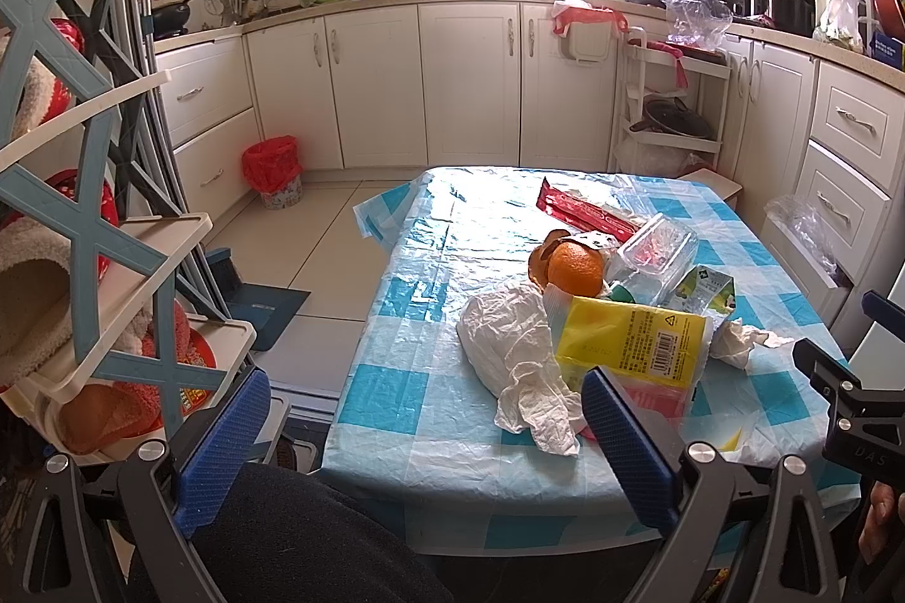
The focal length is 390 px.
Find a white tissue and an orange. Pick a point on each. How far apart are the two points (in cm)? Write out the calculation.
White tissue: pixel (505, 333), depth ≈ 27.4 cm
Orange: pixel (574, 267), depth ≈ 29.7 cm
Offset in the image plane ≈ 7.9 cm
Depth offset = 29.7 − 27.4 = 2.3 cm
Straight-line distance = √(offset in the image plane² + depth offset²) = √(7.9² + 2.3²) = 8.2 cm
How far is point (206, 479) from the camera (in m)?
0.07
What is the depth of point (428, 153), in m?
1.54
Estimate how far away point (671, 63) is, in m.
0.91
